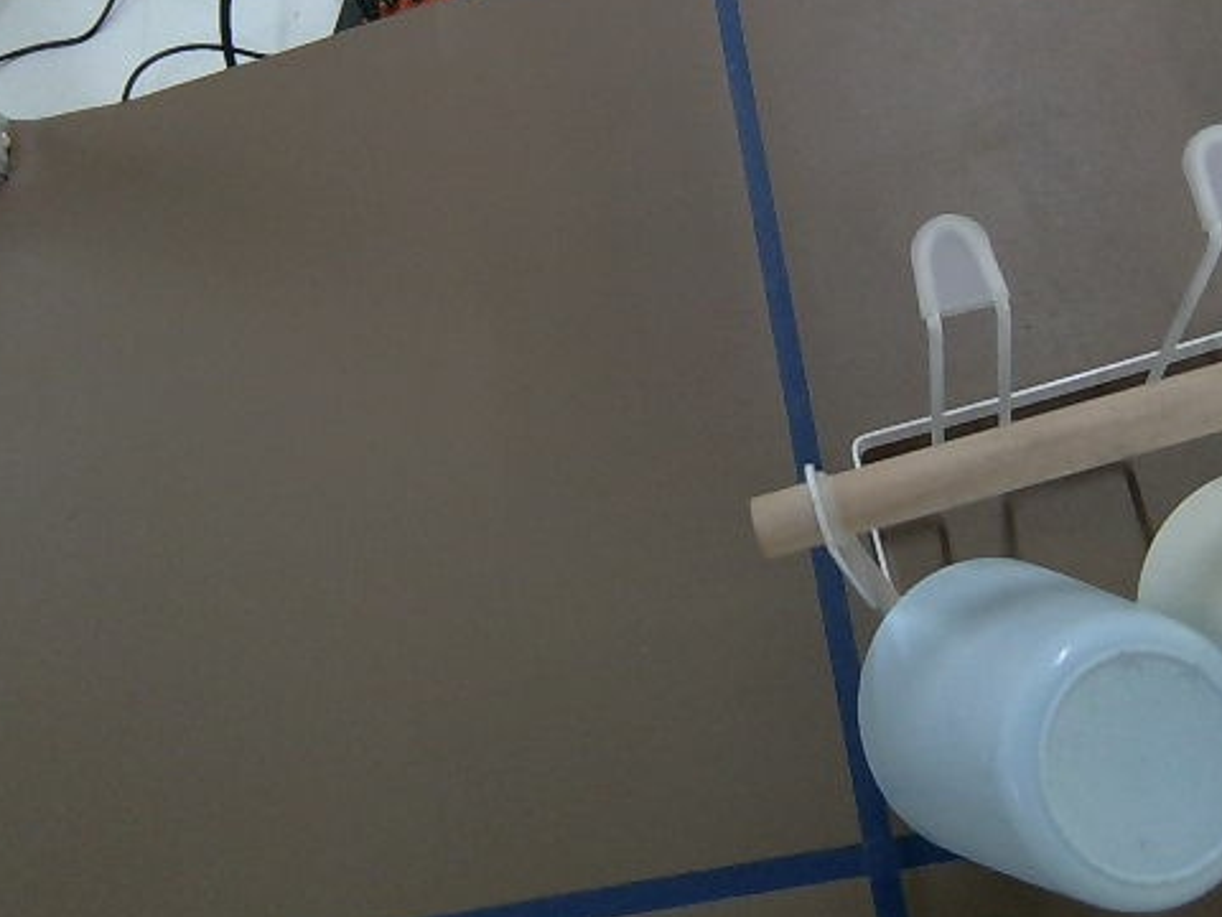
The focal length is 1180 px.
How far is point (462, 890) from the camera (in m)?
0.41
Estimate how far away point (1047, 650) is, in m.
0.24
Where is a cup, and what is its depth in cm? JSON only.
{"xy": [1052, 729], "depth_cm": 23.0}
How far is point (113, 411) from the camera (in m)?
0.53
